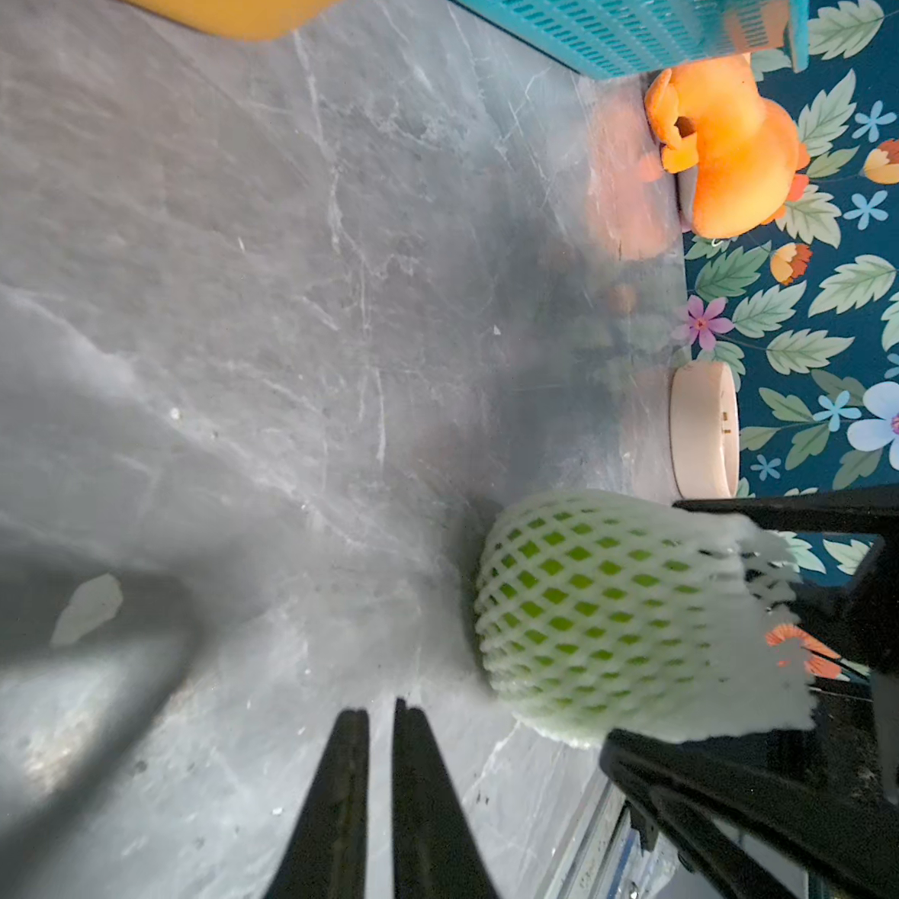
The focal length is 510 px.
Moving straight along its axis, the tool tip reaches the level of the teal basket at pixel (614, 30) after 23.0 cm.
With respect to the fingers, the teal basket is located on the right.
According to the wrist camera, the teal basket sits relative to the claw's center line at 14.2 cm up.
